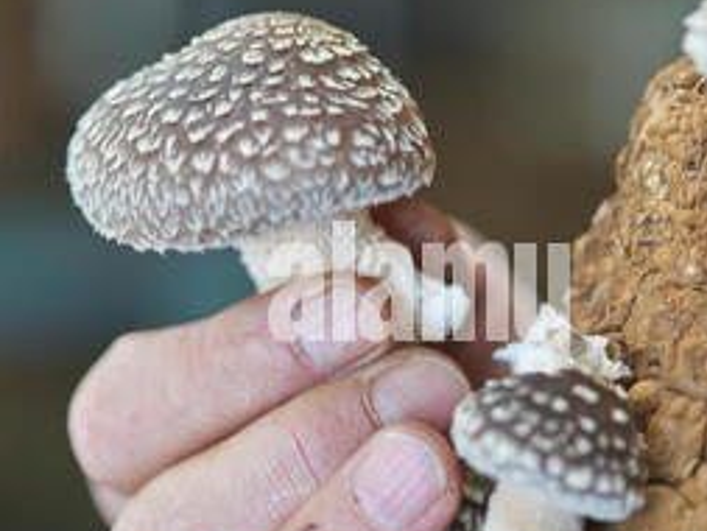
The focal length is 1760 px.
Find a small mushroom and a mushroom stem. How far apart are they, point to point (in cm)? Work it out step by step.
Small mushroom: at (264, 160), depth ≈ 24.1 cm
Mushroom stem: at (359, 258), depth ≈ 27.0 cm
Difference across the image ≈ 1.7 cm
Depth difference = 27.0 - 24.1 = 2.9 cm
Distance = √(difference across the image² + depth difference²) = √(1.7² + 2.9²) = 3.4 cm
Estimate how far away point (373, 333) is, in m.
0.27
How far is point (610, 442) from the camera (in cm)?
22.2
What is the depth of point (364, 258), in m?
0.27
